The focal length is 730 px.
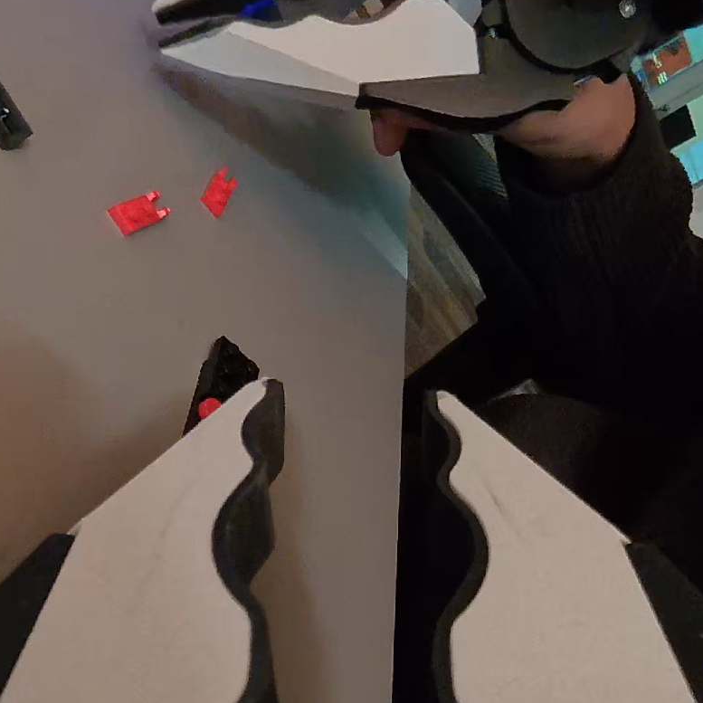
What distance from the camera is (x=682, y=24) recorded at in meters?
0.273

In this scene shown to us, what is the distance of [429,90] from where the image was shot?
253 mm

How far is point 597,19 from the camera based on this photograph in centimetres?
25.7

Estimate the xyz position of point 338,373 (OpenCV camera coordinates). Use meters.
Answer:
(-0.005, 0.011, 0.286)

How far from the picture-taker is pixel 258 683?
7.1 centimetres

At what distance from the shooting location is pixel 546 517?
0.096 meters

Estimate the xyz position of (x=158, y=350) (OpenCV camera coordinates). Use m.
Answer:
(-0.052, 0.002, 0.202)

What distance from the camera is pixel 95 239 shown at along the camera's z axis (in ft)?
0.659

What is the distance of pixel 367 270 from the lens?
0.357 m

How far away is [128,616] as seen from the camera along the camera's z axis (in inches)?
3.12

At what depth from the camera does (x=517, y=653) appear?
7.4 centimetres

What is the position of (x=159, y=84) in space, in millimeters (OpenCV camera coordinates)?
(-65, -87, 266)
